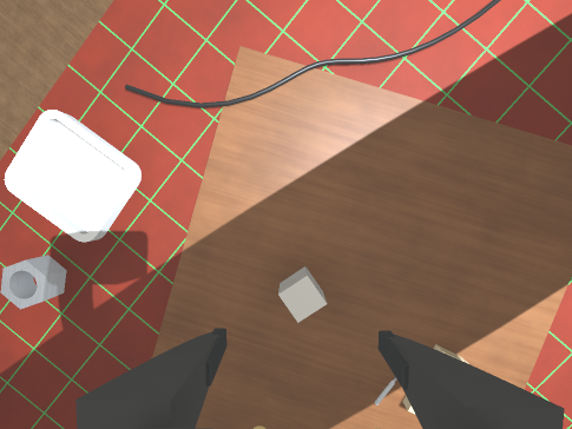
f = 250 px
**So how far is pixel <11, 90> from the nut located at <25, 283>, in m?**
The distance from pixel <11, 90> to the nut located at <25, 283> is 1.445 metres.

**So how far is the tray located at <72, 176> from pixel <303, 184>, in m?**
The distance from the tray located at <72, 176> to pixel <303, 184> is 0.207 metres.

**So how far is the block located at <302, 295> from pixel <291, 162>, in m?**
The distance from the block located at <302, 295> to pixel <291, 162> is 0.112 metres.

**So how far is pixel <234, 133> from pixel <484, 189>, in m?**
The distance from pixel <234, 133> to pixel <484, 189> is 0.218 metres.

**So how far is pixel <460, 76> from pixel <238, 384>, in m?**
The distance from pixel <460, 76> to pixel <238, 384> is 0.333 metres.

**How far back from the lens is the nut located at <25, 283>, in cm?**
The nut located at <25, 283> is at a depth of 22.7 centimetres.

